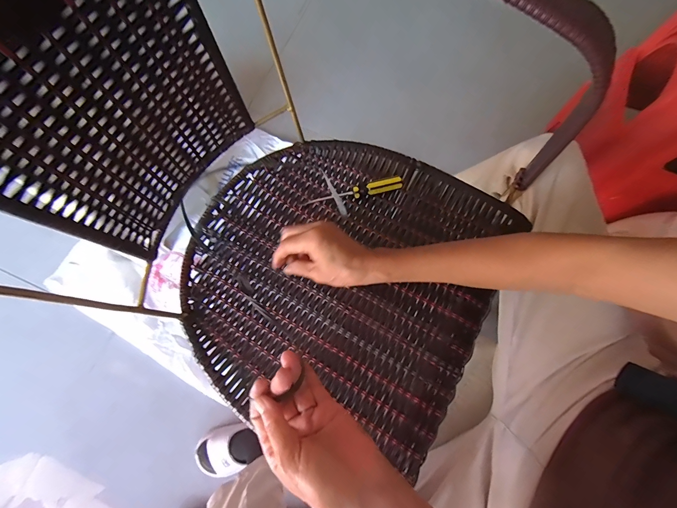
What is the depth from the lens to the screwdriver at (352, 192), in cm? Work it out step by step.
Edge pixels: (303, 203), (403, 182)
Real size across the line of sight ≈ 14.2 cm
Apparent size = √((403 − 303)² + (203 − 182)²) = 102 px
Focal length ≈ 310 px
Distance from the camera = focal length × real size / apparent size = 310 × 14.2 / 102 = 43.2 cm
